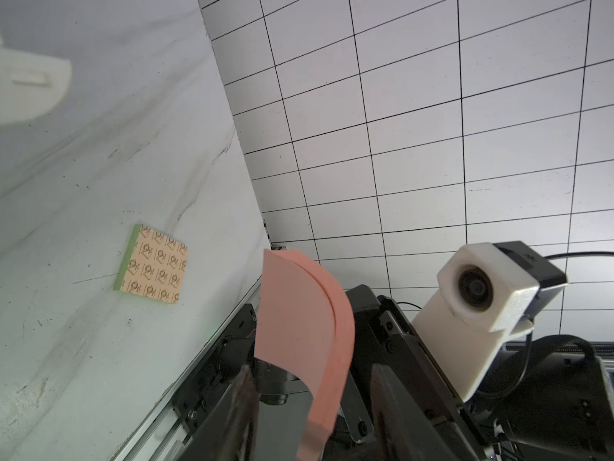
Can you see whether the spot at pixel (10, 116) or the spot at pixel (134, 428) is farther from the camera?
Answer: The spot at pixel (134, 428).
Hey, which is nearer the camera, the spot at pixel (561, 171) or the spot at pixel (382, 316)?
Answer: The spot at pixel (382, 316).
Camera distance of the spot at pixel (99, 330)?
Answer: 27.0 centimetres.
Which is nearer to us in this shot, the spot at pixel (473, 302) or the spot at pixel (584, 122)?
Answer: The spot at pixel (473, 302).
